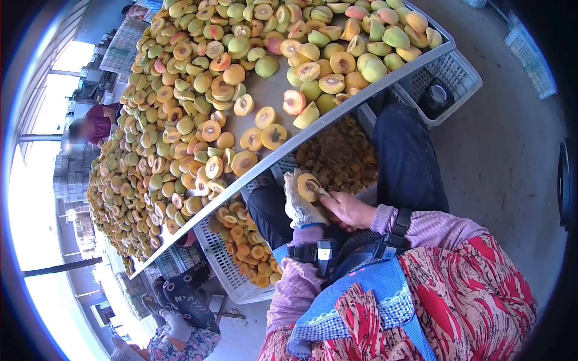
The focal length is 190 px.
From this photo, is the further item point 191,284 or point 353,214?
point 191,284

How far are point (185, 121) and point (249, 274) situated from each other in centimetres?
72.2

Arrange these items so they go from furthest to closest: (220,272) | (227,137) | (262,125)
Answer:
(220,272) → (227,137) → (262,125)

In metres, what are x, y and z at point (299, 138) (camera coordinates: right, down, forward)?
(0.016, -0.094, 0.364)

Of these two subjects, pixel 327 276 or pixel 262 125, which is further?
pixel 262 125

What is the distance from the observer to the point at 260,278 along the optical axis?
2.483 ft

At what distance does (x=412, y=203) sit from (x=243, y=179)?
14.30 inches

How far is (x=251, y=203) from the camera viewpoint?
0.412 m

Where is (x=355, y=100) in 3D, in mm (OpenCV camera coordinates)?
(125, -164, 317)

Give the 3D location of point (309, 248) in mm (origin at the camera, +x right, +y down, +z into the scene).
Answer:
(35, 122, 338)

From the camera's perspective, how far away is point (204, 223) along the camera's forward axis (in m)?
0.805

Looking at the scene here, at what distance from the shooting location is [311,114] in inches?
14.05

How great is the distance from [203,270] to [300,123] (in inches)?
35.81

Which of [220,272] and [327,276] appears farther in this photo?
[220,272]

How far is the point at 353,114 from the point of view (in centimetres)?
71.7

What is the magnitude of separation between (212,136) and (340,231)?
0.411m

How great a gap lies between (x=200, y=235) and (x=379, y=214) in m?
0.758

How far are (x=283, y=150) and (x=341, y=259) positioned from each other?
0.259 metres

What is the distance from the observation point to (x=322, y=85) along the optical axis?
36.3 centimetres

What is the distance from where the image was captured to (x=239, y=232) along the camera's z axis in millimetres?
783

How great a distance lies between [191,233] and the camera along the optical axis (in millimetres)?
810

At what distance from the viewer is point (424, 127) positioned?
0.281 m

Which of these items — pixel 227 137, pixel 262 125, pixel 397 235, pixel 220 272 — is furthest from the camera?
pixel 220 272
